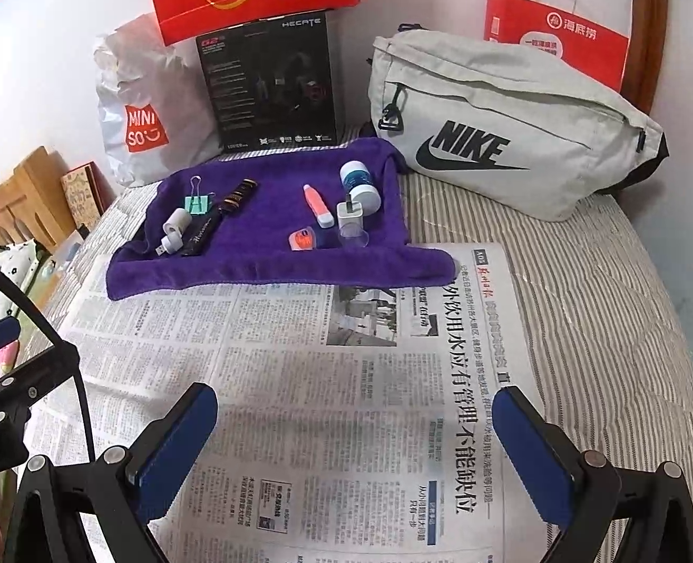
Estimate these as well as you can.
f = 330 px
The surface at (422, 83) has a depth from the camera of 13.8 inches.
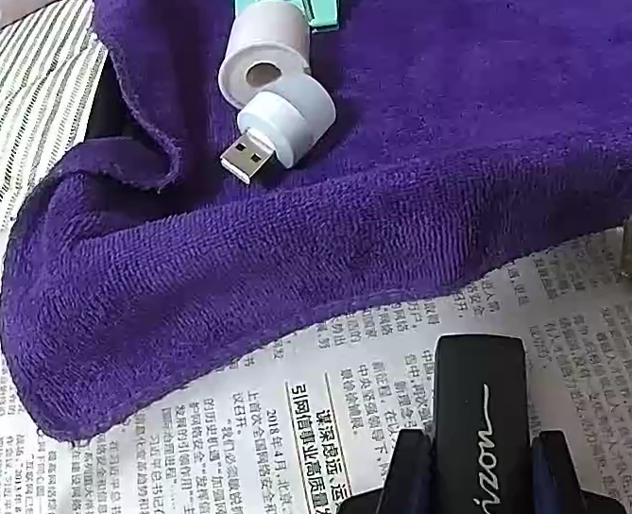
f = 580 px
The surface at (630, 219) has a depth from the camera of 5.5 inches.
